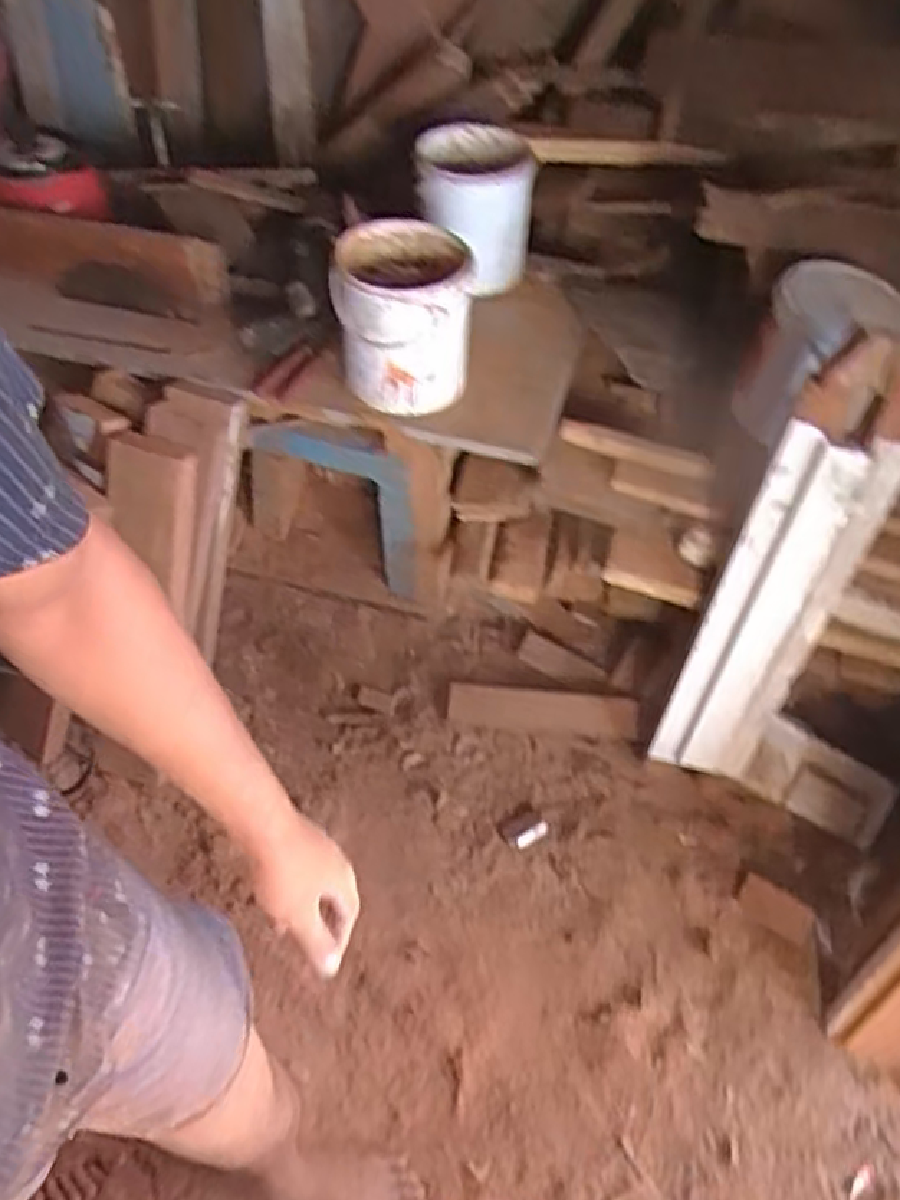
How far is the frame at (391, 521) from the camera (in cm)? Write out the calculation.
Edge pixels: (250, 431), (414, 597)
Actual span ≈ 40.2 cm
Span in pixels = sqrt((414 - 250)^2 + (597 - 431)^2) = 233 px
Focal length ≈ 910 px
Depth = focal length * actual span / span in pixels = 910 * 40.2 / 233 = 157.0 cm
